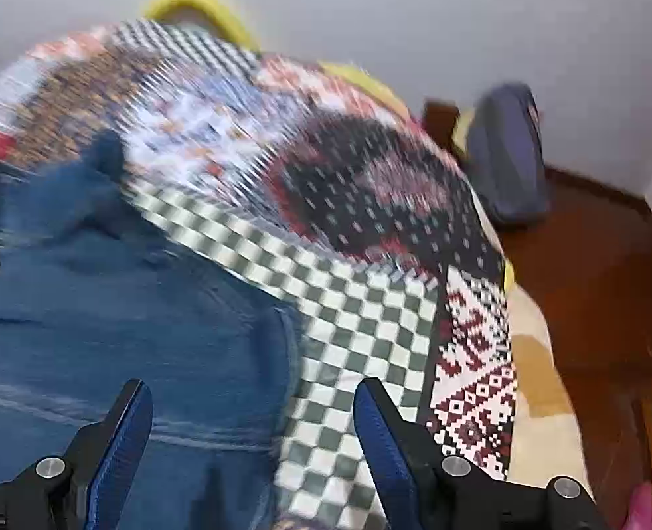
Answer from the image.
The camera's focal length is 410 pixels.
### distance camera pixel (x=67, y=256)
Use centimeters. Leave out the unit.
24.4

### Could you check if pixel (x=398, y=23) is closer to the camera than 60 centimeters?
Nope.

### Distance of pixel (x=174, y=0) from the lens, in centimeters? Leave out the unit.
105.0

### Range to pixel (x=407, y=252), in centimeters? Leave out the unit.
35.4

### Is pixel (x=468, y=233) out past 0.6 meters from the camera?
Nope.

